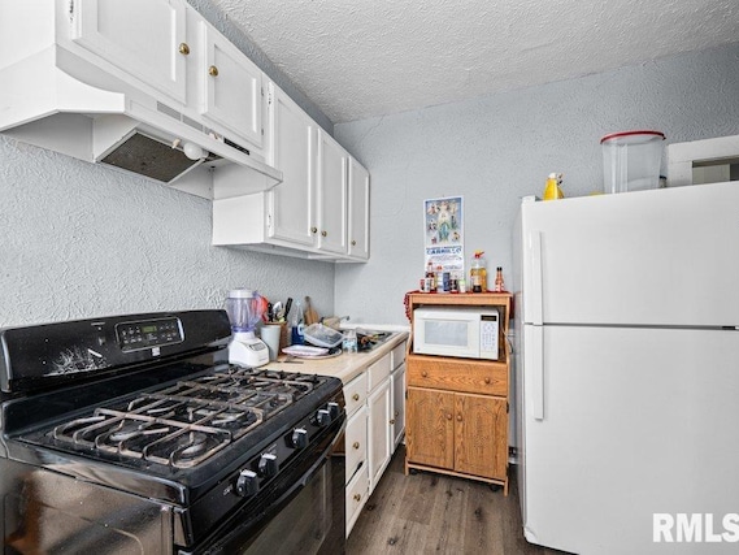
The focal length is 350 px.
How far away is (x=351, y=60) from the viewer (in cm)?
202

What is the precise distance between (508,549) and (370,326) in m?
1.57

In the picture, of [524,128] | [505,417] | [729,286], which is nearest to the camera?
[729,286]

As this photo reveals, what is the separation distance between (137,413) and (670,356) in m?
1.92

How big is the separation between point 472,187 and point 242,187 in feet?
5.63

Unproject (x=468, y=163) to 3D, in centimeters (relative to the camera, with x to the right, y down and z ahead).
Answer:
(72, -84, 256)

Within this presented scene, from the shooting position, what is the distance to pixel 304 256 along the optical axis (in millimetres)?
2253

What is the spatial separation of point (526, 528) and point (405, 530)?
1.87ft

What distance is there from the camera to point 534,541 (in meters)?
1.59

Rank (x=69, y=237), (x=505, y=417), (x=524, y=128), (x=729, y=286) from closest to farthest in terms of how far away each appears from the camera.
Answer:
1. (x=69, y=237)
2. (x=729, y=286)
3. (x=505, y=417)
4. (x=524, y=128)

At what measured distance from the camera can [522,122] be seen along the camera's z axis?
2.44 metres

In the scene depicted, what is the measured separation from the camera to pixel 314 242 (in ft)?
6.25

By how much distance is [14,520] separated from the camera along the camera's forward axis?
776 mm

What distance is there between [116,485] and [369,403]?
1270 millimetres

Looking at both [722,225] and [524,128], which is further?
[524,128]

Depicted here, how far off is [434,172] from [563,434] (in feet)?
6.21

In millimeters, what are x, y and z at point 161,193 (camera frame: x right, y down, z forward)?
(-825, -335, 1348)

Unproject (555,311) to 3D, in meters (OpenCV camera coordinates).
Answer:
(0.82, 0.15, 1.56)

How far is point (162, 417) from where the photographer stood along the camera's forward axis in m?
0.88

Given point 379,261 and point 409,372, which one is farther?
point 379,261

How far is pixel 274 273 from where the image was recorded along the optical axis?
6.78 ft

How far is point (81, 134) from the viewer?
104 cm

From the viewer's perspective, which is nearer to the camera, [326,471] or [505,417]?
[326,471]
